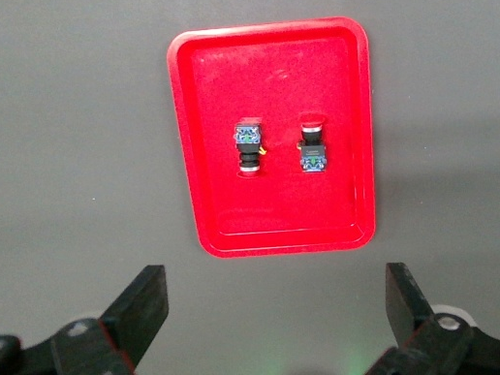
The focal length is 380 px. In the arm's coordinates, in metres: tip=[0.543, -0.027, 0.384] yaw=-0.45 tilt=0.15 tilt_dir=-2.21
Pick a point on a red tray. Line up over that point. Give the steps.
Red tray: pixel (279, 84)
Where the gripper would land: (301, 130)
Gap right in the picture ~ -0.030 m
Gap up in the picture ~ 0.062 m
Picture right, in the arm's axes = (cos(yaw), sin(yaw)) = (cos(-0.45), sin(-0.45)) = (0.900, -0.435)
Picture up, in the arm's axes = (-sin(yaw), cos(yaw)) = (0.435, 0.900)
Move = gap right * picture right + gap up * picture up = -0.030 * (0.900, -0.435) + 0.062 * (0.435, 0.900) = (0.000, 0.069) m
Target = tip + move = (0.543, -0.027) + (0.000, 0.069) = (0.543, 0.042) m
Distance to move = sqrt(0.000**2 + 0.069**2) = 0.069 m
Lined up already (within 0.02 m)? 0.069 >= 0.02, so no
